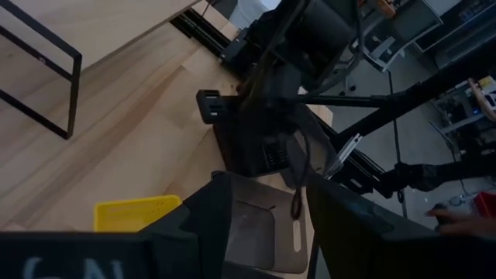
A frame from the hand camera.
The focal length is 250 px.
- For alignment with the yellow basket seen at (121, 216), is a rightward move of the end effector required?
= No.
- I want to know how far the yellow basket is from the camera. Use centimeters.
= 36.4
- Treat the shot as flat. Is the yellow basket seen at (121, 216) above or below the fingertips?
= Below.
